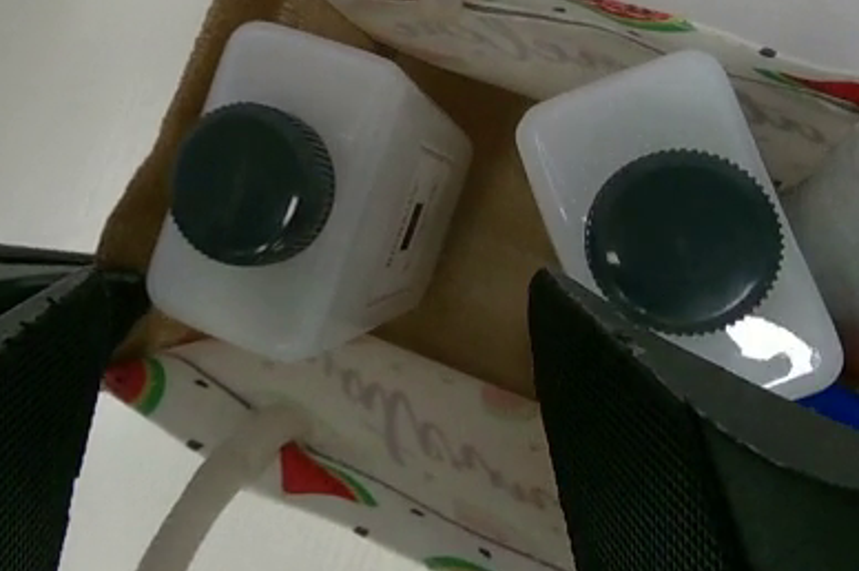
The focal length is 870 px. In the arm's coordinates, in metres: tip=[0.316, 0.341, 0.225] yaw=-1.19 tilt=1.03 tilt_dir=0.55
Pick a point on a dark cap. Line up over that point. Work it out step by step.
Dark cap: pixel (255, 182)
Spot straight below the gripper: (457, 280)
Error right in the image ≈ -0.020 m
Error up in the image ≈ 0.021 m
Image right, in the arm's axes = (cos(yaw), sin(yaw)) = (cos(-1.19), sin(-1.19)) = (0.372, -0.928)
Image up, in the arm's axes = (-sin(yaw), cos(yaw)) = (0.928, 0.372)
Move = error right × image right + error up × image up = -0.020 × (0.372, -0.928) + 0.021 × (0.928, 0.372) = (0.012, 0.026) m
Goal = tip + move = (0.316, 0.341) + (0.012, 0.026) = (0.328, 0.367) m
Distance to move = √(0.012² + 0.026²) = 0.029 m
Lined up already (within 0.02 m)? 0.029 ≥ 0.02, so no
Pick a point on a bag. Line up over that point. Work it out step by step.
Bag: pixel (421, 454)
Spot straight below the gripper: (457, 280)
Error right in the image ≈ 0.000 m
Error up in the image ≈ -0.051 m
Image right, in the arm's axes = (cos(yaw), sin(yaw)) = (cos(-1.19), sin(-1.19)) = (0.372, -0.928)
Image up, in the arm's axes = (-sin(yaw), cos(yaw)) = (0.928, 0.372)
Move = error right × image right + error up × image up = 0.000 × (0.372, -0.928) + (-0.051) × (0.928, 0.372) = (-0.047, -0.019) m
Goal = tip + move = (0.316, 0.341) + (-0.047, -0.019) = (0.269, 0.322) m
Distance to move = √((-0.047)² + (-0.019)²) = 0.051 m
Lined up already (within 0.02 m)? 0.051 ≥ 0.02, so no
